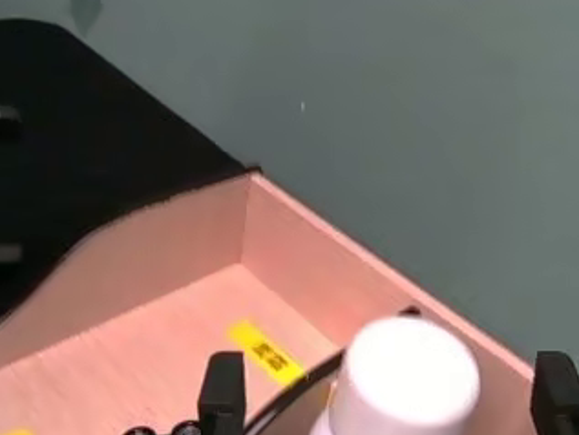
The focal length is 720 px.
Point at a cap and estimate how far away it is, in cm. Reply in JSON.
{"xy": [408, 381], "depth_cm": 17.5}
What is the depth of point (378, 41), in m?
0.491
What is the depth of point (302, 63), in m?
0.549
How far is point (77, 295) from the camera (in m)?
0.297
